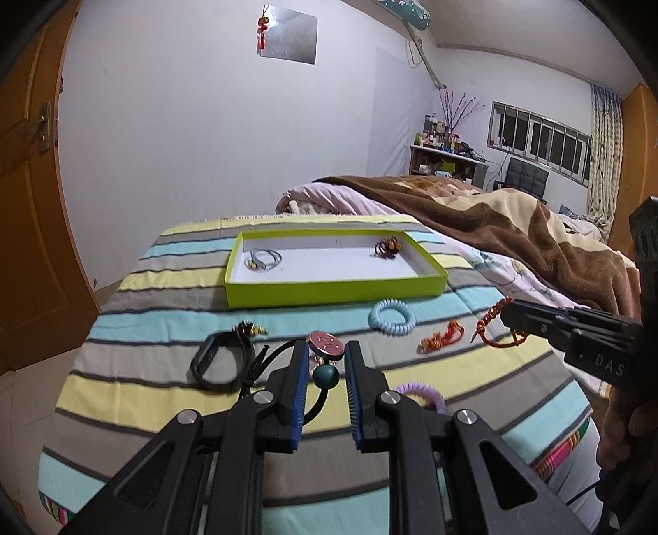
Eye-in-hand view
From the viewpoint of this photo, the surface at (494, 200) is 709 mm away.
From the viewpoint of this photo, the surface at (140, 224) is 1015 mm away.
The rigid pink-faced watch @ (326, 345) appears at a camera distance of 123 mm.
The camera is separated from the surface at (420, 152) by 2204 mm.
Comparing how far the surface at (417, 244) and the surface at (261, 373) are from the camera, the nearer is the surface at (261, 373).
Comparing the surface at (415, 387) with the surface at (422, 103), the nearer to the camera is the surface at (415, 387).
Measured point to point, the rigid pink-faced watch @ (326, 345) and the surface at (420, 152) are 2665 mm apart.
